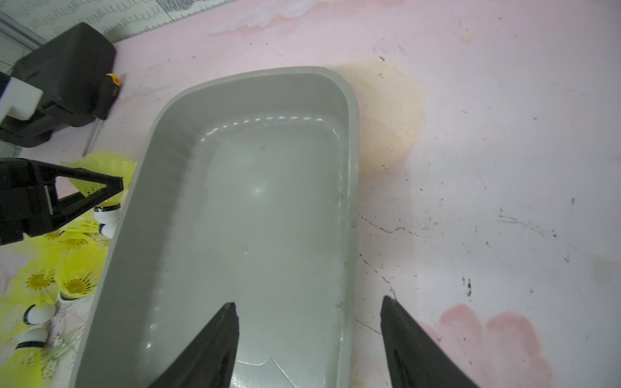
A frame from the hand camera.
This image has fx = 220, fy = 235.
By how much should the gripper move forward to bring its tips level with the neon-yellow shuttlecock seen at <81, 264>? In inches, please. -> 6.2 inches
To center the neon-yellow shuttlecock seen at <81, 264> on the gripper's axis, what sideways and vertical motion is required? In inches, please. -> 12.3 inches left; 5.2 inches down
